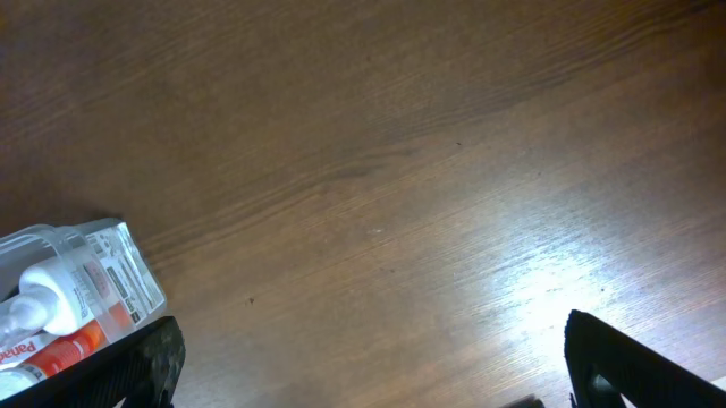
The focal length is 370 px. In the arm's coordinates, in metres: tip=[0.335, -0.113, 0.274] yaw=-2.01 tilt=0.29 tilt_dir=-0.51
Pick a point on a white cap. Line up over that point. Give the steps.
White cap: pixel (31, 306)
Spot straight below the gripper: (356, 197)
Offset right in the image ≈ -0.242 m
Offset up in the image ≈ -0.067 m
Image right, in the arm's axes = (cos(yaw), sin(yaw)) = (cos(-2.01), sin(-2.01)) = (-0.425, -0.905)
Image up, in the arm's axes = (-sin(yaw), cos(yaw)) = (0.905, -0.425)
Move = offset right × image right + offset up × image up = -0.242 × (-0.425, -0.905) + (-0.067) × (0.905, -0.425) = (0.042, 0.247) m
Goal = tip + move = (0.335, -0.113) + (0.042, 0.247) = (0.377, 0.134) m
Length of the move = √(0.042² + 0.247²) = 0.251 m
Lined up before moving (within 0.02 m)? 0.251 ≥ 0.02, so no
